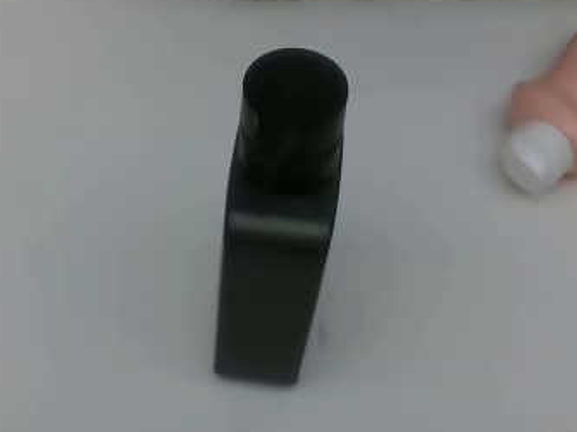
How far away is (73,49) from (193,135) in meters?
0.079

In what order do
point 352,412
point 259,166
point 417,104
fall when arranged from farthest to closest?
point 417,104, point 352,412, point 259,166

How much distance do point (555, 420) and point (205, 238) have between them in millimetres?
156

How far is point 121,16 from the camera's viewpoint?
20.32 inches

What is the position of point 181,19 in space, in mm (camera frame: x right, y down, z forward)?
(-53, -98, 520)

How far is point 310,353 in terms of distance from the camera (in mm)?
413

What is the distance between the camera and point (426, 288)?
438 millimetres

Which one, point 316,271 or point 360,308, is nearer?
point 316,271

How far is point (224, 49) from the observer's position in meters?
0.511

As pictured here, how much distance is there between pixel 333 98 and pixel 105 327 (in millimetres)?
156

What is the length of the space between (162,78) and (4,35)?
81 mm

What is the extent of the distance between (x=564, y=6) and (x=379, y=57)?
0.108 m

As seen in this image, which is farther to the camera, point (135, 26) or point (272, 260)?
point (135, 26)

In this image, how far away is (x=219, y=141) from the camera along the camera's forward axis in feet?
1.558

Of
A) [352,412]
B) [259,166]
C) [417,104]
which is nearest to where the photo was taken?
[259,166]

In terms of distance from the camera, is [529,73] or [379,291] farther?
[529,73]

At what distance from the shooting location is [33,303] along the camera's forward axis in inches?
16.27

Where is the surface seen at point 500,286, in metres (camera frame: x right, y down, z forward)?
(0.088, 0.029, 0.443)

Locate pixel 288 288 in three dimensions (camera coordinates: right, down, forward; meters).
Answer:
(0.000, 0.023, 0.336)

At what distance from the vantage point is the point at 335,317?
0.425 meters

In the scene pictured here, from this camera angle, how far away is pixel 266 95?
0.305 m

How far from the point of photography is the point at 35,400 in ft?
1.275

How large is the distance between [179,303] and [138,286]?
0.019 m
